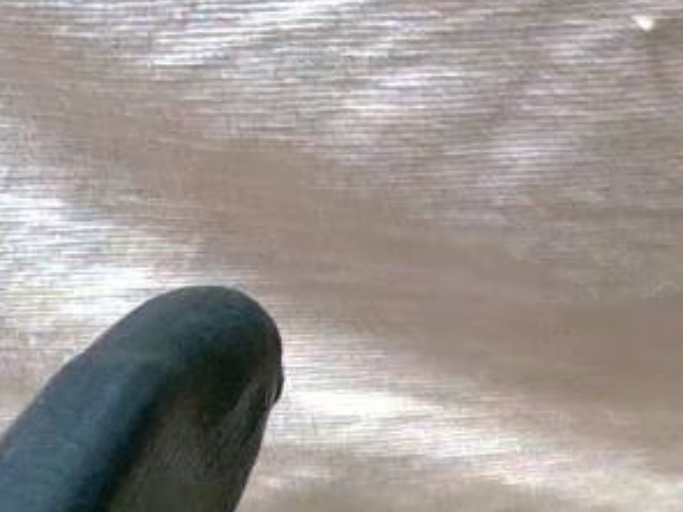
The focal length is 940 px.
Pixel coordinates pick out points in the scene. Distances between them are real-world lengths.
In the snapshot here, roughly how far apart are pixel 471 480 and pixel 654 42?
127 mm

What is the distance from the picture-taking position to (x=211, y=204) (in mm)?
218

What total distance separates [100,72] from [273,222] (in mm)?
48

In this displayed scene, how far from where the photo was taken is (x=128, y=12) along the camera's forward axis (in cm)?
19.8

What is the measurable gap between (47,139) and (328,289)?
0.230ft

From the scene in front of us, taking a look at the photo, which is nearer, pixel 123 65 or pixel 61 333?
pixel 123 65

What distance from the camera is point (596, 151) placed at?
189mm

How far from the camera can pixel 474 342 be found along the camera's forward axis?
0.736 ft

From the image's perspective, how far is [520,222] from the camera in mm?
202

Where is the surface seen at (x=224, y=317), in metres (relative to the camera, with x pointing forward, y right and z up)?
(0.095, -0.011, -0.006)

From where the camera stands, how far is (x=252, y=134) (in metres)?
0.205

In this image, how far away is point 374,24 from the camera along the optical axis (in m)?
0.186

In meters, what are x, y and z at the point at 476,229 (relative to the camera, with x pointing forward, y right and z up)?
(0.205, 0.030, 0.006)

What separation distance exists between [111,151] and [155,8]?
0.121 feet

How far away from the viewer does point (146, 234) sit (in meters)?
0.227

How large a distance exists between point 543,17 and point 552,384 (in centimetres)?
9.4

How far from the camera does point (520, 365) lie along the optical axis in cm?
22.6

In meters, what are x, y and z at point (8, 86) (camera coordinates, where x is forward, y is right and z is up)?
(0.215, -0.071, 0.037)

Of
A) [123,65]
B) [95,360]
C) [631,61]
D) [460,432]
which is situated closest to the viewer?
[95,360]

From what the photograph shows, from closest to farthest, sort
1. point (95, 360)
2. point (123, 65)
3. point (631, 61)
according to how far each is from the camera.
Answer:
point (95, 360) → point (631, 61) → point (123, 65)

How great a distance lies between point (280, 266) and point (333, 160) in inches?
1.29

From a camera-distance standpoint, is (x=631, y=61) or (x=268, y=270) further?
(x=268, y=270)

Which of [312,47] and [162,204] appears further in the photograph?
[162,204]
